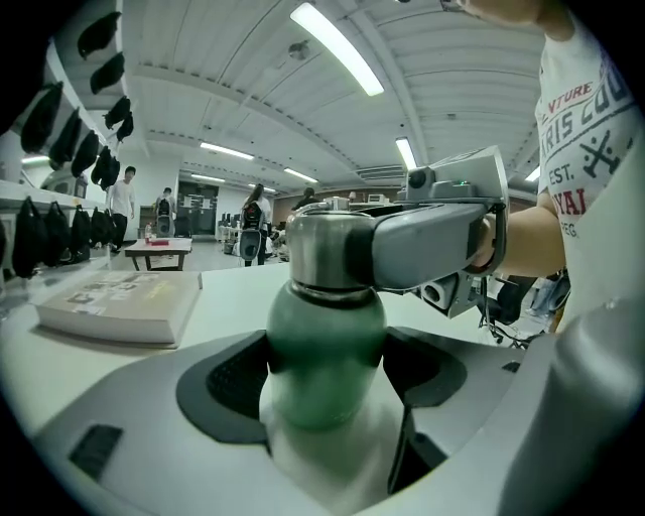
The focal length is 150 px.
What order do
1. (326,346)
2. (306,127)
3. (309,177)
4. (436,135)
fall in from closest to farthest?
(326,346) < (436,135) < (306,127) < (309,177)

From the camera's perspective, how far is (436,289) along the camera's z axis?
4.26 inches

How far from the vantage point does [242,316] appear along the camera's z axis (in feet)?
0.696

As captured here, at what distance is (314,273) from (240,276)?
36.5 cm

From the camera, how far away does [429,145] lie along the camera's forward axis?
222.4 centimetres

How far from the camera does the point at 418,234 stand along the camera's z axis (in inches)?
2.09

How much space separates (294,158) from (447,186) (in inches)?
182.50

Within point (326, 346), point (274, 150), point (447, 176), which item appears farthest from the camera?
point (274, 150)

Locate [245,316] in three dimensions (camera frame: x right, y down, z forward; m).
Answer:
(-0.123, 0.095, 0.214)

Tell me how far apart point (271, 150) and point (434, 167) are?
4.422 meters

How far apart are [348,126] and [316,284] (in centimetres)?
327.7

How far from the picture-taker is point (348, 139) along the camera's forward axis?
268.8 centimetres

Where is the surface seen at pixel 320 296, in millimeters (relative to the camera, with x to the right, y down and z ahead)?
(-2, 21, 79)

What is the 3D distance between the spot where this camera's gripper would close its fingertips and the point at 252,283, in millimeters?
294

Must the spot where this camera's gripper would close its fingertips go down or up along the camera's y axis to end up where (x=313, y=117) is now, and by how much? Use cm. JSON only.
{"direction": "up", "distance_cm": 247.9}

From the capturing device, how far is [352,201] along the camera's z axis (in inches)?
178.11

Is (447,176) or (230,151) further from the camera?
(230,151)

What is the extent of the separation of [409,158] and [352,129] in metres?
1.208

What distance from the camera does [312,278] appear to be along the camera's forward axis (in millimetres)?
78

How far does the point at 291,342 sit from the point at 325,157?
4.390m

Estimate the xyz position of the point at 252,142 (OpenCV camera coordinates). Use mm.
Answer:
(-1696, -2716, 2917)

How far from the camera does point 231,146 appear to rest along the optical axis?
302.0cm

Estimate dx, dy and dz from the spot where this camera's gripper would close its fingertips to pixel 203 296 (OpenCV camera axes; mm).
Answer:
(-233, 22, 125)

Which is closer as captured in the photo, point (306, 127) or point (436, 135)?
point (436, 135)

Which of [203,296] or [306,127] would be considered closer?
[203,296]

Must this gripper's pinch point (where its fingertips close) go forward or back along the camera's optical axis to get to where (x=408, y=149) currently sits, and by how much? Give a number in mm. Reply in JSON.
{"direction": "forward", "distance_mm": 1976}

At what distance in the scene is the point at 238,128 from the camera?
7.578 feet
